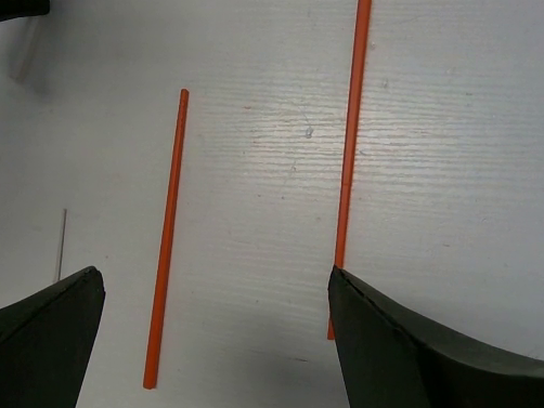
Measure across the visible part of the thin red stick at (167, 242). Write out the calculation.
Actual size ≈ 18.9 cm
Edges: (149, 389), (186, 90)
Size in pixels = √((186 - 149)² + (389 - 90)²) = 301 px
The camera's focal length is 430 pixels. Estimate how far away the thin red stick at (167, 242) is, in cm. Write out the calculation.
Distance = focal length × actual size / size in pixels = 430 × 18.9 / 301 = 27.0 cm
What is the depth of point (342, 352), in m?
0.132
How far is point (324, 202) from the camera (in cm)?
23.7
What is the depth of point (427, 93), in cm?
22.0
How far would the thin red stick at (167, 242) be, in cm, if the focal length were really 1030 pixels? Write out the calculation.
Distance = focal length × actual size / size in pixels = 1030 × 18.9 / 301 = 64.7 cm
